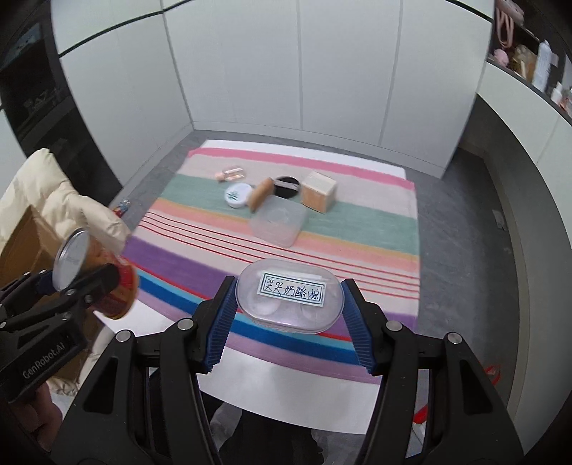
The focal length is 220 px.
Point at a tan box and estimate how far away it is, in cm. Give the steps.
Pixel: (318, 187)
Opposite edges: (310, 208), (324, 175)
Size in the image = √((324 - 310)² + (208 - 175)²) = 36 px
Actual size ≈ 6.3 cm
Depth = focal length × actual size / size in the image = 220 × 6.3 / 36 = 38.5 cm
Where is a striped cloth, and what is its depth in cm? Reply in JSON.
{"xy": [189, 241], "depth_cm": 37.4}
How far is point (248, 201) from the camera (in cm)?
37.1
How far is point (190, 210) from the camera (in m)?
0.416
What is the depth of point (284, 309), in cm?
10.8
